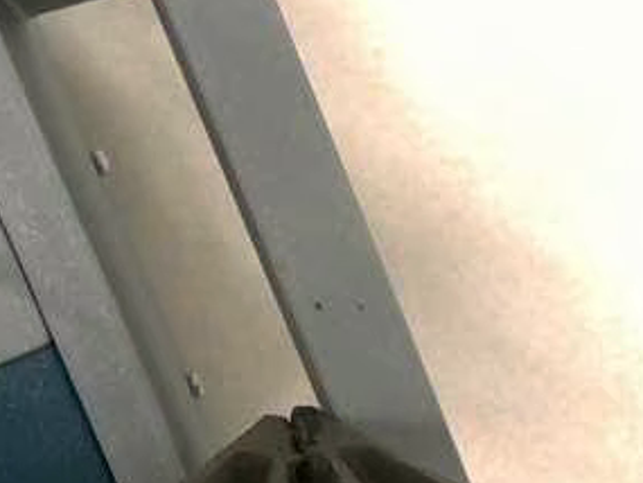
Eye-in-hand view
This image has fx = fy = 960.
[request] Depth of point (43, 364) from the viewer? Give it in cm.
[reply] 12.6
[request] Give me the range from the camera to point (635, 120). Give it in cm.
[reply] 22.9
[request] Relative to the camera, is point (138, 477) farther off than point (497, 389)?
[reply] no
